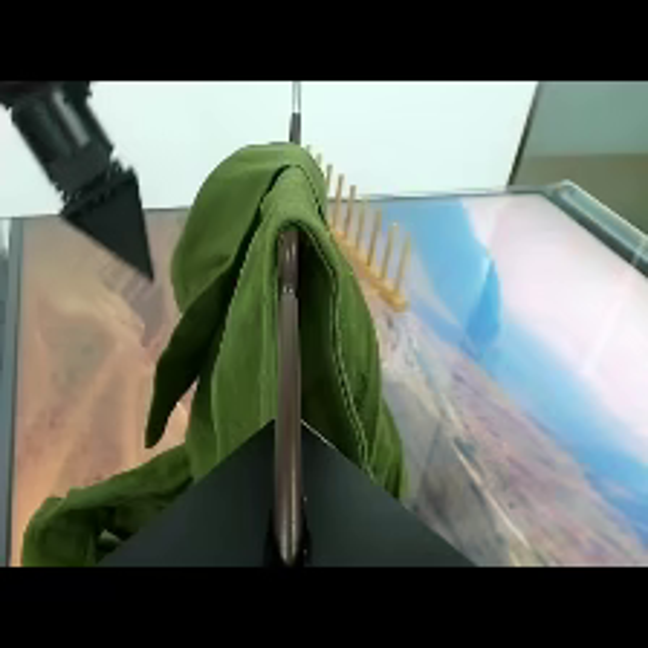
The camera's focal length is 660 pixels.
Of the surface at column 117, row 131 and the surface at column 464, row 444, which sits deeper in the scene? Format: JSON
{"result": "surface at column 117, row 131"}
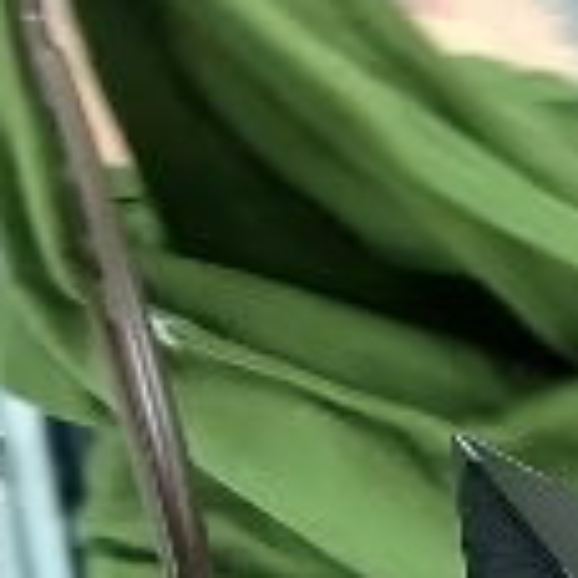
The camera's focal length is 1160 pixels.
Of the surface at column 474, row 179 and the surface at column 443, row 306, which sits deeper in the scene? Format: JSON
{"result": "surface at column 443, row 306"}
